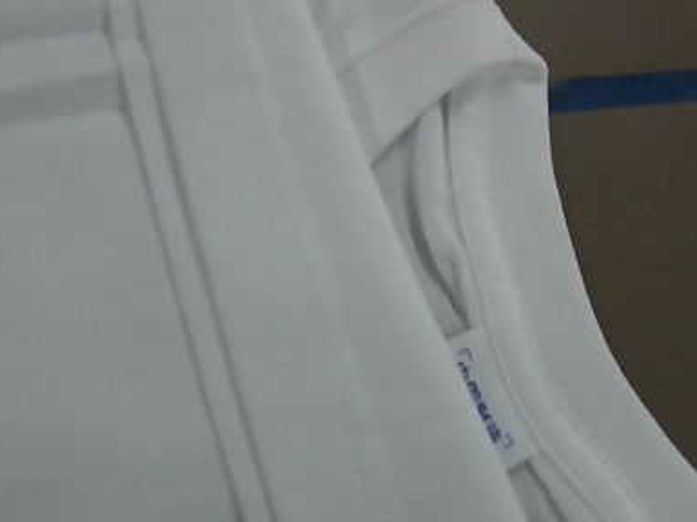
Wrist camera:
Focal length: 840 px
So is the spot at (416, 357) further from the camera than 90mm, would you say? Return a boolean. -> true
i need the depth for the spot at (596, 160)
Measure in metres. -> It's roughly 0.213m from the lens.
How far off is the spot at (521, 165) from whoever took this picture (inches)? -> Approximately 7.9in.
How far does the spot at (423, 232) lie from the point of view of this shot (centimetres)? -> Somewhere near 19.0cm.
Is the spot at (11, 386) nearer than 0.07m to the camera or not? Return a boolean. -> false
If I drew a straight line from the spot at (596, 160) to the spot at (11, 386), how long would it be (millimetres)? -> I'd say 144mm.
